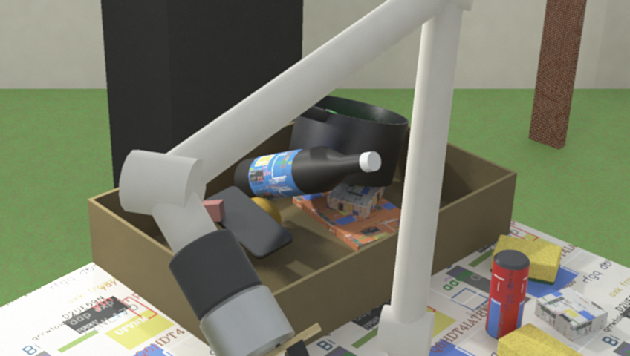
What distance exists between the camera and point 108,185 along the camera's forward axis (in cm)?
379.5

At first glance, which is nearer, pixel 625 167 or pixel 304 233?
pixel 304 233

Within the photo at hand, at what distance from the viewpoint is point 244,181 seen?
72.39 inches

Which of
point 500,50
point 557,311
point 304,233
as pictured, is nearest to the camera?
point 557,311

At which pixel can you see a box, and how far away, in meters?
(354, 199), 1.908 meters

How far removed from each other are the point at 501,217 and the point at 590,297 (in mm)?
218

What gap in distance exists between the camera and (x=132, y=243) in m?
1.67

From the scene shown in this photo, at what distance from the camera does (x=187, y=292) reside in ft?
3.21

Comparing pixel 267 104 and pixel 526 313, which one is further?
pixel 526 313

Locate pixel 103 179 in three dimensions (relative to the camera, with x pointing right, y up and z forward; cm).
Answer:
(-75.0, -0.4, 383.7)

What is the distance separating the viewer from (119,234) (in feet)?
5.54

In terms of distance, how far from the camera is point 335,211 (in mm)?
1926

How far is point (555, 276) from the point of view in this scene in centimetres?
176.0

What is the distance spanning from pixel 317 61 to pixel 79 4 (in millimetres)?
3411

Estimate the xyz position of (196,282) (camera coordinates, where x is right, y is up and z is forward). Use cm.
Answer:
(-10.6, -9.3, 96.9)

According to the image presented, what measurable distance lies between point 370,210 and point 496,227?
22.3cm

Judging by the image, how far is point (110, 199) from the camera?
175.6 cm

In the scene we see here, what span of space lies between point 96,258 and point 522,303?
0.69 meters
